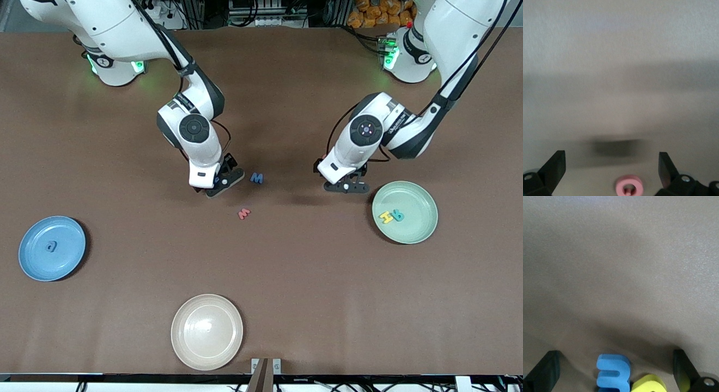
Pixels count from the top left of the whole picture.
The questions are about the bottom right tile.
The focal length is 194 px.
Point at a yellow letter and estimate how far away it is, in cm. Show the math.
Position in the image: (648, 389)
Edge pixels: (631, 387), (665, 387)
Size in pixels = 665 - 631 = 34 px
Physical size ≈ 2.4 cm
Depth = focal length · physical size / size in pixels = 194 · 2.4 / 34 = 13.7 cm
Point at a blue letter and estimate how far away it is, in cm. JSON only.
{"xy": [613, 377], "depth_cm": 13.7}
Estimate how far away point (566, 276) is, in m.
0.136
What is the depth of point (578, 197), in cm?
12.9
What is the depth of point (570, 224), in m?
0.131
